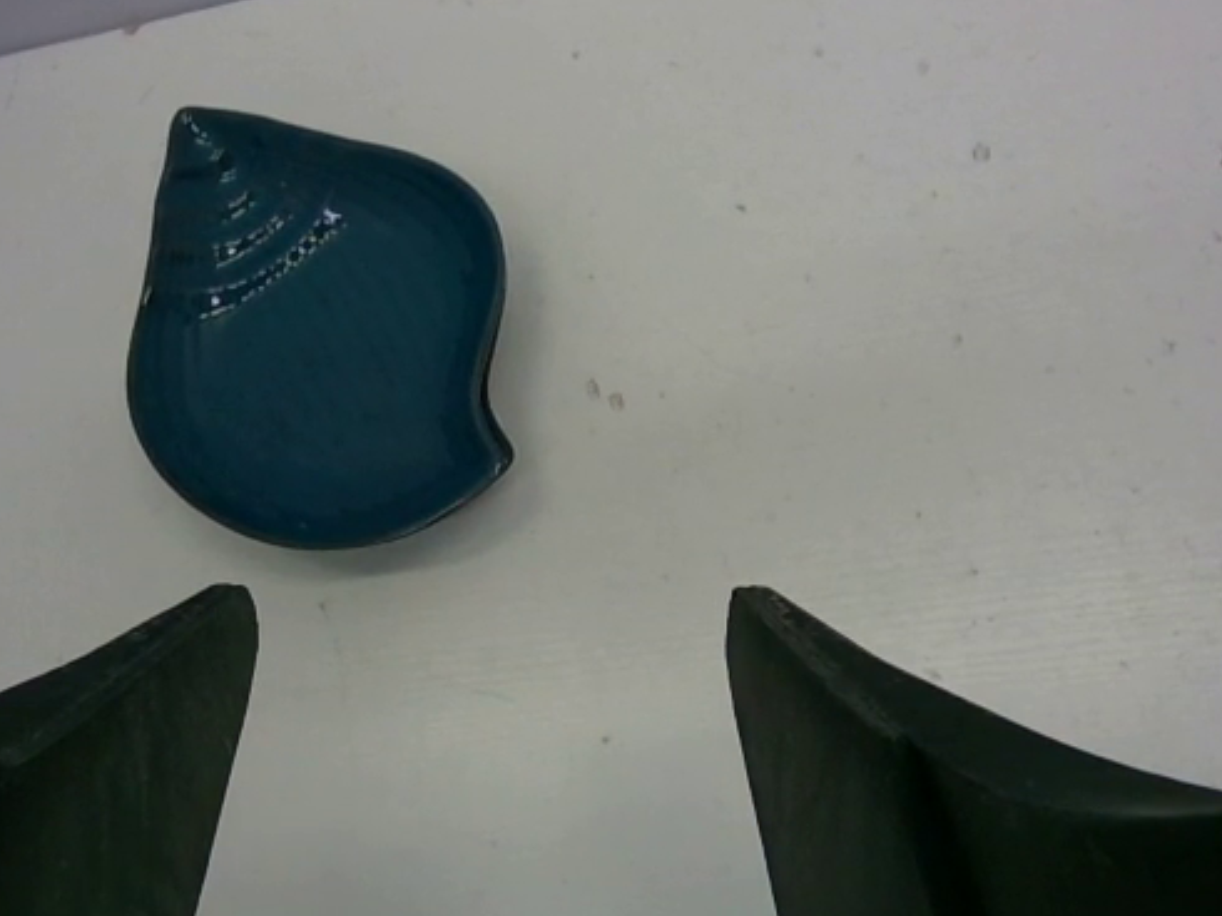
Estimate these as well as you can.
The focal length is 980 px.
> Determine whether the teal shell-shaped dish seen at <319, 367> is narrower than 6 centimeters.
no
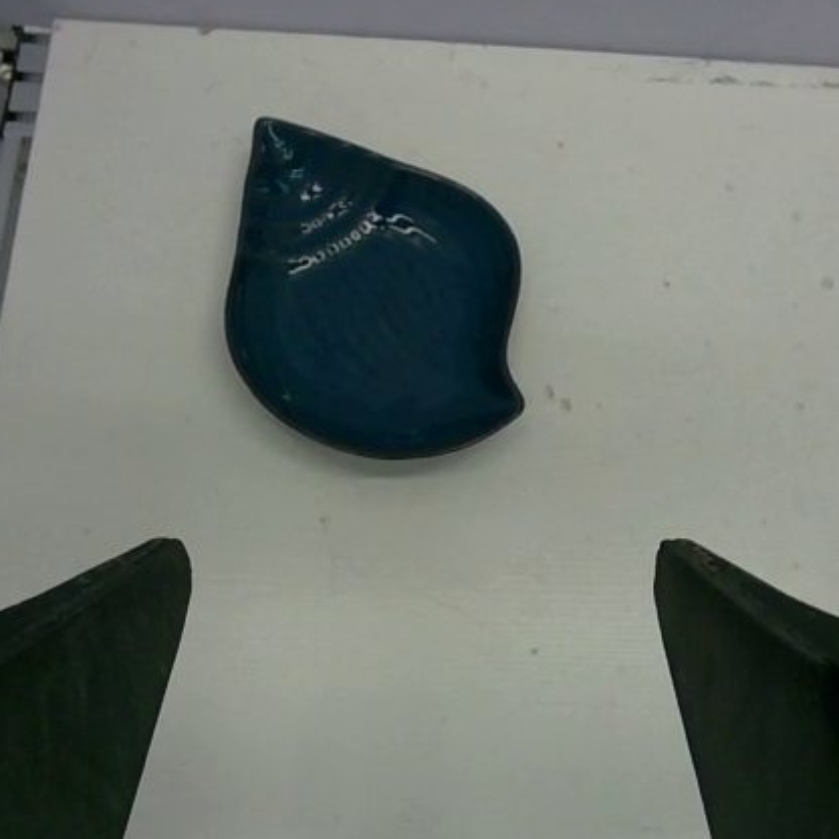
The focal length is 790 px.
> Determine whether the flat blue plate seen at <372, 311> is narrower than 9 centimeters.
no
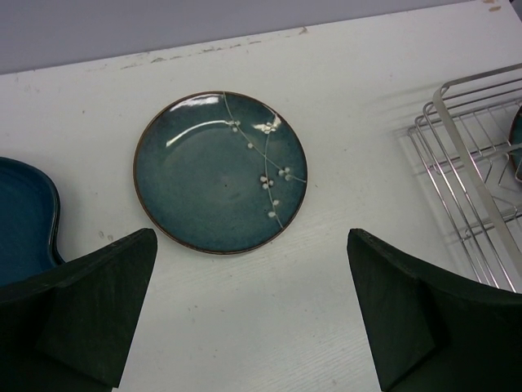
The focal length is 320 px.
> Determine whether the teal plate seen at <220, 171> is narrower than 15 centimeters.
no
